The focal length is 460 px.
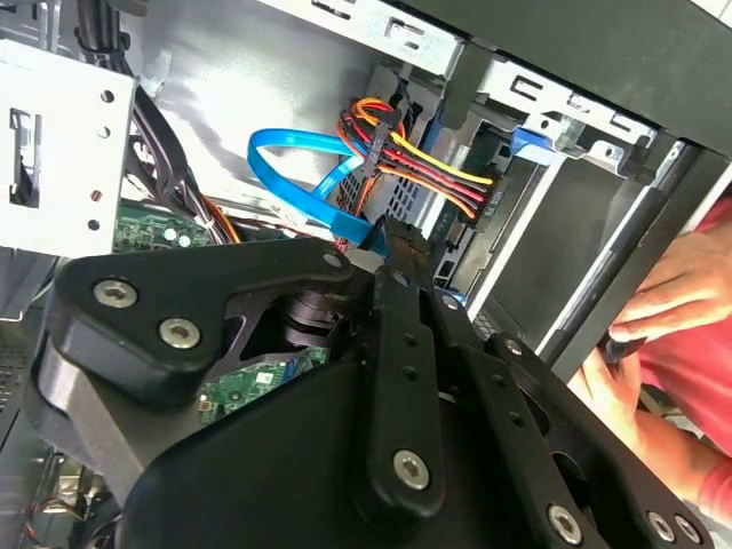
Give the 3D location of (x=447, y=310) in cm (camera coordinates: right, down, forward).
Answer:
(2.3, 1.0, 12.3)

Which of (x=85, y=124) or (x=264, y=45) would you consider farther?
(x=264, y=45)

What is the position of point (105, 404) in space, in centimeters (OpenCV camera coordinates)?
(-3.7, 1.9, 6.4)

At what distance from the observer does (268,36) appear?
270 mm

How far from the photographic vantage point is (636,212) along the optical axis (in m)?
0.19

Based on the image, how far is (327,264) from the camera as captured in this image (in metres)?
0.11

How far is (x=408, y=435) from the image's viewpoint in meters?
0.07

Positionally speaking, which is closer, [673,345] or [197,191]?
[197,191]

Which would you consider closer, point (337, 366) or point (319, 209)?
point (337, 366)

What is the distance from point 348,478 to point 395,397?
0.01 m

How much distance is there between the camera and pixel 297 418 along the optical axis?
7.2 centimetres

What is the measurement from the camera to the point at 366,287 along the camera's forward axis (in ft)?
0.39

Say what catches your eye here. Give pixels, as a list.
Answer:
- blue flat cable [283, 190]

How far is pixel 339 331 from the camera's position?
0.11 meters

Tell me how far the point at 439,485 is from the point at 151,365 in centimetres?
4.4

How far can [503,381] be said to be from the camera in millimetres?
93

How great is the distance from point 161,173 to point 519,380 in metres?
0.16

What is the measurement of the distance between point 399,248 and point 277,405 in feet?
0.27
